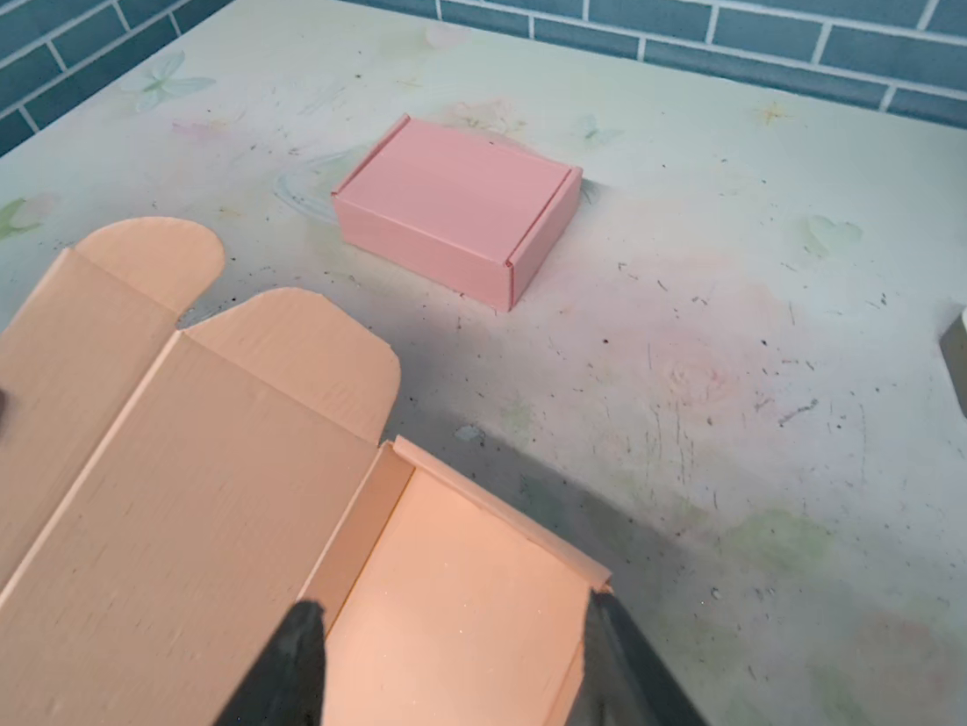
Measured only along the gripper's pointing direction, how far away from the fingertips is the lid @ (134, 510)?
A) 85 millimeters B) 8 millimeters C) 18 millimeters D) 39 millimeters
A

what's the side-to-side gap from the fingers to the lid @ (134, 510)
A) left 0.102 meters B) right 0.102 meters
A

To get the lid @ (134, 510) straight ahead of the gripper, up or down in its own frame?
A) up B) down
B

